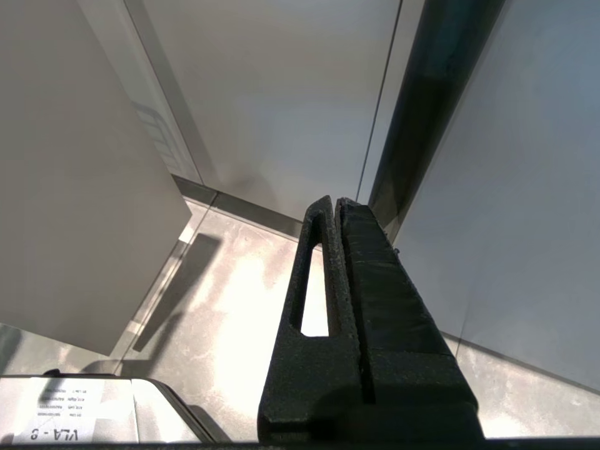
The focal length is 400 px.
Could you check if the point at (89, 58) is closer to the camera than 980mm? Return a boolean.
true
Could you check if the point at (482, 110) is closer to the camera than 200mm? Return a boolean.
false
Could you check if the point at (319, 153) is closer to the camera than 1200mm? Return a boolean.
true
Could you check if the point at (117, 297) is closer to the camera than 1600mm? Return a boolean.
true
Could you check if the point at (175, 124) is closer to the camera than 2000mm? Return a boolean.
true
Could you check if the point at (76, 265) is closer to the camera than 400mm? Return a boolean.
false
